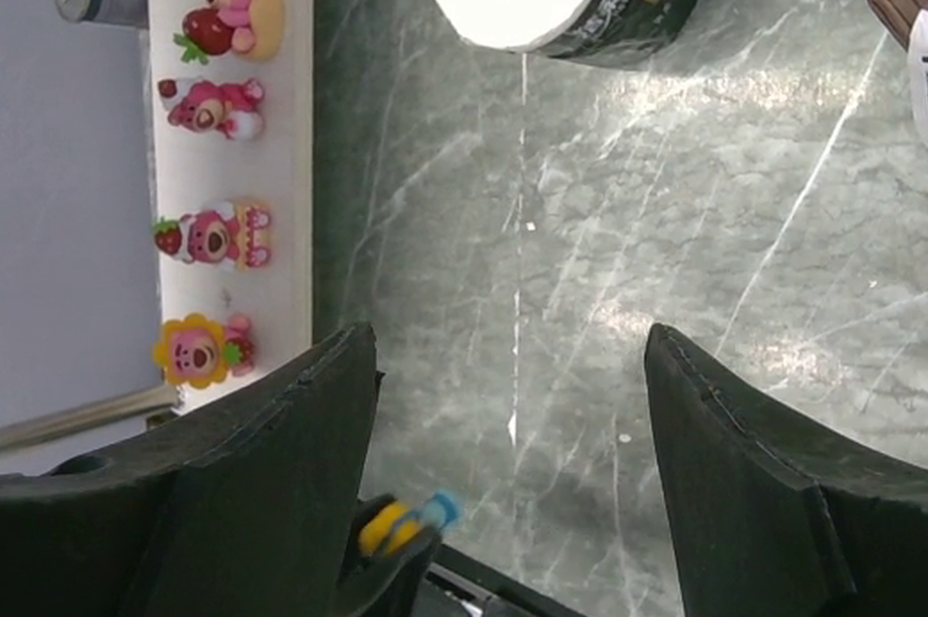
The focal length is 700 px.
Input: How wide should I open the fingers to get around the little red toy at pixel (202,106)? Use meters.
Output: 0.032
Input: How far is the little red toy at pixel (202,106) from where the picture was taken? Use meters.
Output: 0.464
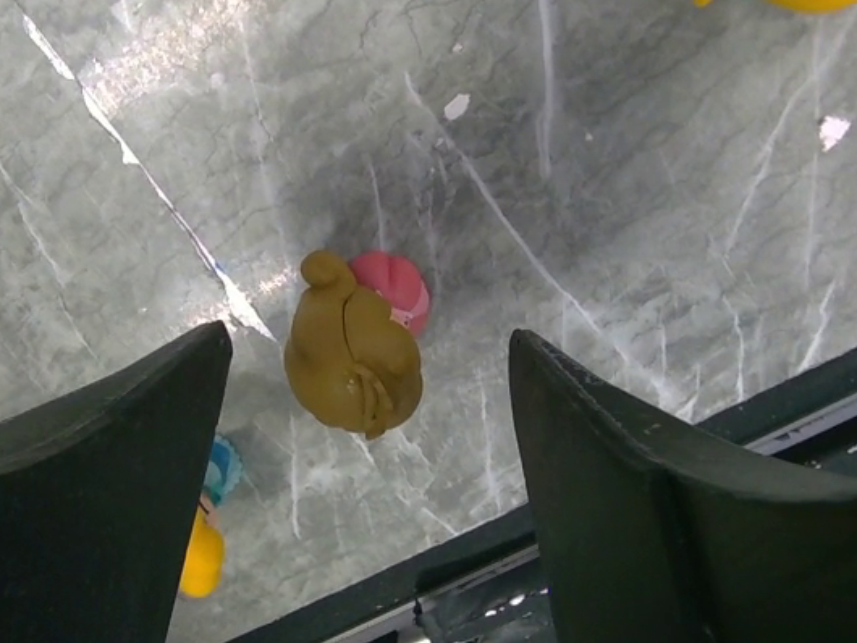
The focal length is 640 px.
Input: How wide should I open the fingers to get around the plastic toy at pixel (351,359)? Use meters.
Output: 0.038
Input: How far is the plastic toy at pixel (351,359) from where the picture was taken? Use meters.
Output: 0.148
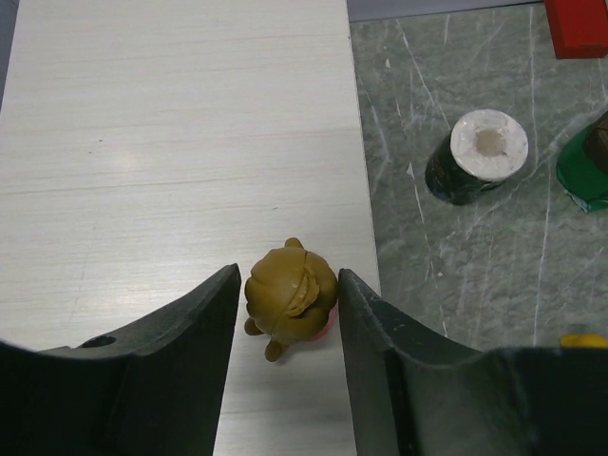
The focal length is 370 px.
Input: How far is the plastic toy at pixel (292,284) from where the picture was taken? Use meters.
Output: 0.126
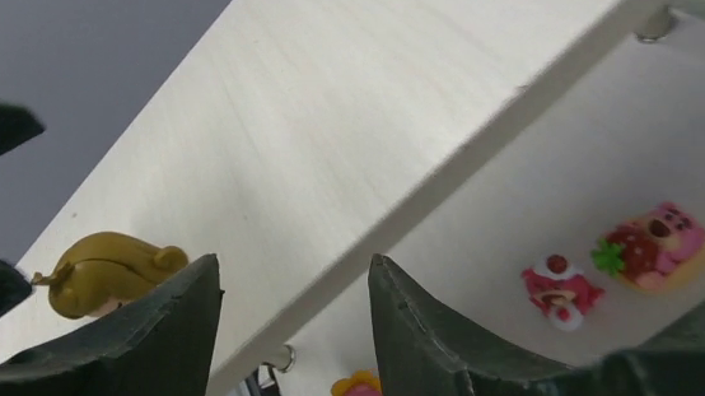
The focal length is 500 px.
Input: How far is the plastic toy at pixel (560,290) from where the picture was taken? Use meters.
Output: 0.341
